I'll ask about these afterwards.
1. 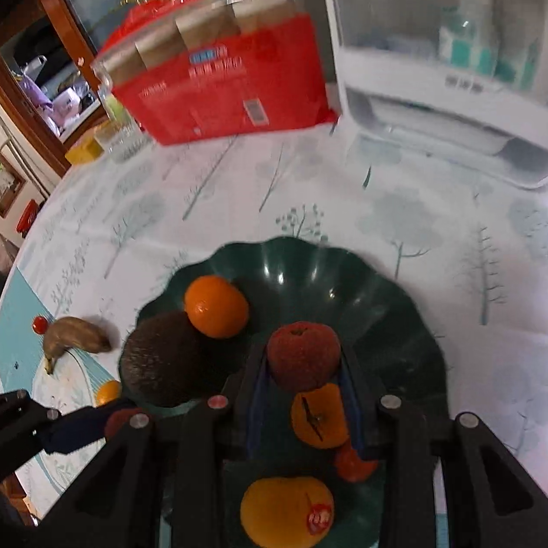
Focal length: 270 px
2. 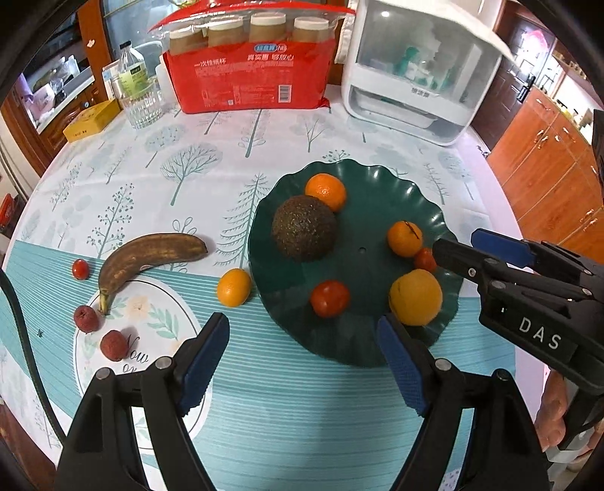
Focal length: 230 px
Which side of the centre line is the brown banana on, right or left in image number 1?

Left

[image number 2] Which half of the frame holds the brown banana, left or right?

Left

